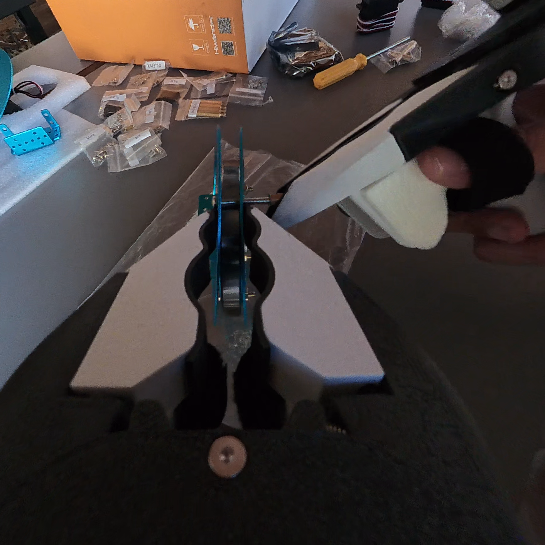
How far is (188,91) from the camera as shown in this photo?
35.9cm

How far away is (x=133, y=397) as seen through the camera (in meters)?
0.063

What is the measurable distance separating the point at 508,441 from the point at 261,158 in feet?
0.882

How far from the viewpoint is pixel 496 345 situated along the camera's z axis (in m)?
0.222

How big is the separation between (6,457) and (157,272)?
0.052 metres

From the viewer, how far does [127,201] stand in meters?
0.281

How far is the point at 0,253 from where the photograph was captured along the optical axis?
0.256m

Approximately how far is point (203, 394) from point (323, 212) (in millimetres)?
171

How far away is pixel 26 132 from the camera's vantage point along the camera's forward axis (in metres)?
0.292

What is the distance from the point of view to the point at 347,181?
131 millimetres

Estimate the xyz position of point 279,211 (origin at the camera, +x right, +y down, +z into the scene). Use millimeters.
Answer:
(2, -30, 144)

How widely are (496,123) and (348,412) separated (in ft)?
0.414

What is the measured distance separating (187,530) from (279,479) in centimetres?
1.4

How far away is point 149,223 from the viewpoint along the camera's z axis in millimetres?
270

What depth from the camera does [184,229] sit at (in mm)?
111

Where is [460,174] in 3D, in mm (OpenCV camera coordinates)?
(74, -41, 132)

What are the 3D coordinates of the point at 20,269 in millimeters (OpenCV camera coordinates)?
(-225, -4, 249)
